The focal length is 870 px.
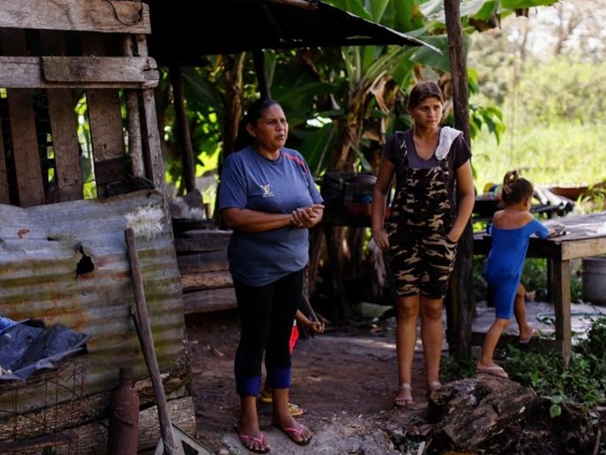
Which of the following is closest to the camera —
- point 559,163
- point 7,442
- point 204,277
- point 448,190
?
point 7,442

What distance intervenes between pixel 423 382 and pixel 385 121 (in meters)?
4.14

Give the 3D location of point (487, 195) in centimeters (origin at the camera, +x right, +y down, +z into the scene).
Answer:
(167, -29, 788)

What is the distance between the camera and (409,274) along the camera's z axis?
5586mm

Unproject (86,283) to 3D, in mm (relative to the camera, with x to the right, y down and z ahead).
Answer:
(-1122, 290, 4497)

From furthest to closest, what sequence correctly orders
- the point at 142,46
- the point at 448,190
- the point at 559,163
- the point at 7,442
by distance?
the point at 559,163, the point at 448,190, the point at 142,46, the point at 7,442

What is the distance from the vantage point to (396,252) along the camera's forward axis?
5602 millimetres

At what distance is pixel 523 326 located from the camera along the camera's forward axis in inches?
251

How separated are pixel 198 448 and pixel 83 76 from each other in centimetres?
204

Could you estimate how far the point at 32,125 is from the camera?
458cm

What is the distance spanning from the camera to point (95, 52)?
474 cm

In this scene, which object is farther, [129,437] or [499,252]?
[499,252]

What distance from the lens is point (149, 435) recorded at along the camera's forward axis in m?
4.74

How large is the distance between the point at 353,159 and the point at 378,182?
12.0 feet

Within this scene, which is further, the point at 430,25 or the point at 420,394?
the point at 430,25

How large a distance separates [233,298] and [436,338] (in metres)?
2.10

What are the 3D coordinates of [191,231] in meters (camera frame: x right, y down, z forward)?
(-0.93, 0.04, 7.24)

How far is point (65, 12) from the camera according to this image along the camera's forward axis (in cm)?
447

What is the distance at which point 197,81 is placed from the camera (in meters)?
9.02

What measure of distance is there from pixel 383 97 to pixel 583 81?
14.3 metres

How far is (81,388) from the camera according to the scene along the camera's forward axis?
4.38 meters

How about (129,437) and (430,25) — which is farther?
(430,25)

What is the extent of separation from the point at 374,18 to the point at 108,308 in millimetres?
4588
